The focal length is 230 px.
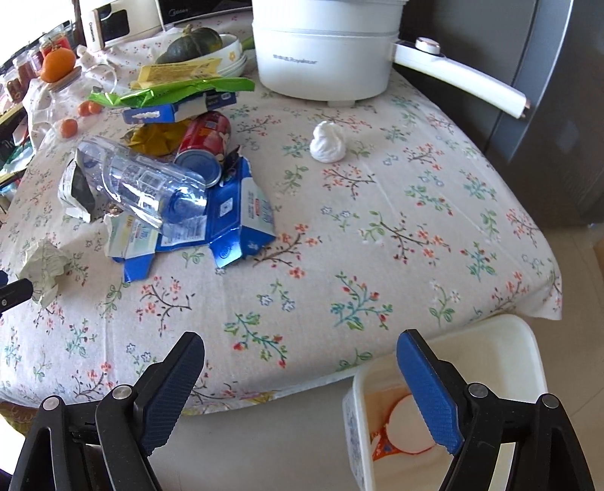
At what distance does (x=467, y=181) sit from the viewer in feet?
0.909

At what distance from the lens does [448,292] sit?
0.204 m

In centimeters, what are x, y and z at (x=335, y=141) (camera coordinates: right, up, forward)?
(3.5, 12.0, 27.1)

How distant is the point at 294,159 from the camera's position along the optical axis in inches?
11.47

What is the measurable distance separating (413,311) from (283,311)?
0.101 metres

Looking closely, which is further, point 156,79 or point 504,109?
point 504,109

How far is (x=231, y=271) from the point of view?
21.8 centimetres

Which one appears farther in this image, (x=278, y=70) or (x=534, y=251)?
(x=278, y=70)

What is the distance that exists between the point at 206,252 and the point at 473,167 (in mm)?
335

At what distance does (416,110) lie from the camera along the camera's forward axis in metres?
0.362

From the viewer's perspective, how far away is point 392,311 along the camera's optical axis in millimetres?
198

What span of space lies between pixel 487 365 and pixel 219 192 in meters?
0.398

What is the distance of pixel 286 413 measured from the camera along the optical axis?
42.2cm

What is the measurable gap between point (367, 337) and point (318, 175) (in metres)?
0.171

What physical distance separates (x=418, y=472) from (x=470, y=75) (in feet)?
2.076

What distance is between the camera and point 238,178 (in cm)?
25.0

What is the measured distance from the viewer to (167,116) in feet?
0.780

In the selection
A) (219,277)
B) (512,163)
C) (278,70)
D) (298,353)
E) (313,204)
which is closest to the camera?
(298,353)

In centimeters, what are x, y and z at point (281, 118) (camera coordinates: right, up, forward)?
(-2.8, 18.4, 33.8)

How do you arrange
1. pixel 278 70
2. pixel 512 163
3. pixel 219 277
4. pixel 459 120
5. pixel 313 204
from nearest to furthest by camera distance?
1. pixel 219 277
2. pixel 313 204
3. pixel 278 70
4. pixel 512 163
5. pixel 459 120

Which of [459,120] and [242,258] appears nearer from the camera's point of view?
[242,258]

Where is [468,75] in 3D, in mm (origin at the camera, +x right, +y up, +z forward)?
(224, 240, 257)

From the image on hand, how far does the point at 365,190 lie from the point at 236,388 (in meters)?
0.216
